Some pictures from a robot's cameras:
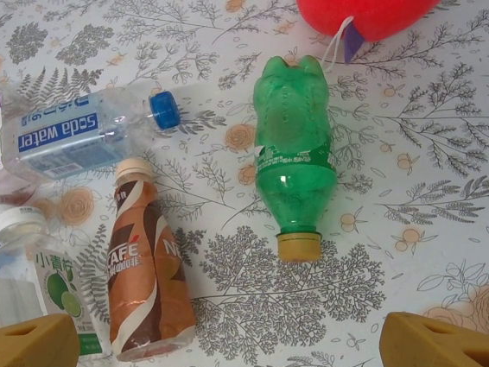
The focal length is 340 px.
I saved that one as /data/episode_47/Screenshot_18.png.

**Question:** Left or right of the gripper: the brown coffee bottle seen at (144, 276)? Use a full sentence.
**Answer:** To grasp the brown coffee bottle seen at (144, 276), the jaws have to slide left.

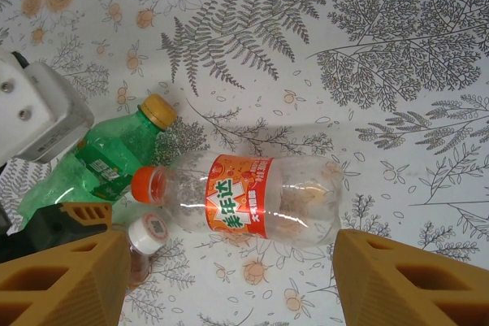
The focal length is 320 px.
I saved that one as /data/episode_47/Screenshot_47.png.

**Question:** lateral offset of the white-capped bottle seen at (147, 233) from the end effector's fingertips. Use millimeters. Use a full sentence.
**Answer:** Centering the tool tip on the white-capped bottle seen at (147, 233) calls for a sideways translation of 66 millimeters left.

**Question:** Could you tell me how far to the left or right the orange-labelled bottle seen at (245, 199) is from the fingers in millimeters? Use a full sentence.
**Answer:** The side-to-side move that centers the gripper on the orange-labelled bottle seen at (245, 199) is 10 millimeters right.

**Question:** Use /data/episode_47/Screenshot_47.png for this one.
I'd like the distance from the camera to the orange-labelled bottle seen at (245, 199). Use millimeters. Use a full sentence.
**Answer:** Relative to the camera, the orange-labelled bottle seen at (245, 199) sits at a depth of 207 millimeters.

